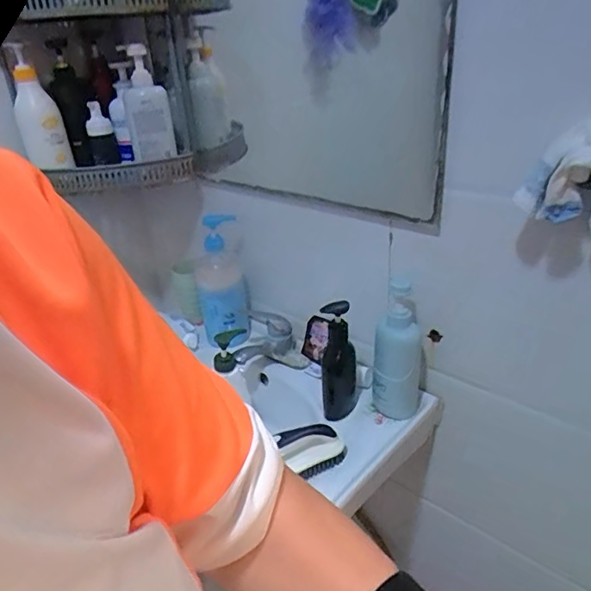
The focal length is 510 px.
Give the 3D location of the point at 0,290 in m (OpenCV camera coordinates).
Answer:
(-0.104, -0.002, 0.180)

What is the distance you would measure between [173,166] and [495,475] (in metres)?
0.79

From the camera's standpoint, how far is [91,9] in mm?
847

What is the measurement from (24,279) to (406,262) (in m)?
0.67

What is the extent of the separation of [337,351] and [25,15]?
2.453 ft

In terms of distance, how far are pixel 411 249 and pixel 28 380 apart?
0.67 metres

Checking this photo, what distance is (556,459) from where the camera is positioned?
755mm

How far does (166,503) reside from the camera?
0.25m

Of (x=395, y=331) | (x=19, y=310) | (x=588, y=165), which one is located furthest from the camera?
(x=395, y=331)

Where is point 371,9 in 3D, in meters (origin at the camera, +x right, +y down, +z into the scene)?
(0.254, -0.953, 1.704)

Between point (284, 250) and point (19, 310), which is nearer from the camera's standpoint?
point (19, 310)

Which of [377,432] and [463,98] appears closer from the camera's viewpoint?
[377,432]

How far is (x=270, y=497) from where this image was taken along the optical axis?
1.007 feet

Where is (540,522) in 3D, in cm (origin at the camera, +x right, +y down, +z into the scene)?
(39.5, 36.6, 82.3)

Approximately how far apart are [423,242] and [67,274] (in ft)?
2.07

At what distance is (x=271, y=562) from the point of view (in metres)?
0.31

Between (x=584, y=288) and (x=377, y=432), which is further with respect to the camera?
(x=377, y=432)

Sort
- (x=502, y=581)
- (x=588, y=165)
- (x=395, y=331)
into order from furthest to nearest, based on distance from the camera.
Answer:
1. (x=502, y=581)
2. (x=395, y=331)
3. (x=588, y=165)

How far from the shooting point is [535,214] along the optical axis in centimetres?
58.5

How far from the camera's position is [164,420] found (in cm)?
24.7

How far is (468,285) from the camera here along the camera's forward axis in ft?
2.48

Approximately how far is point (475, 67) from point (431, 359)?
465 mm

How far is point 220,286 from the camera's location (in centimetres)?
98.3
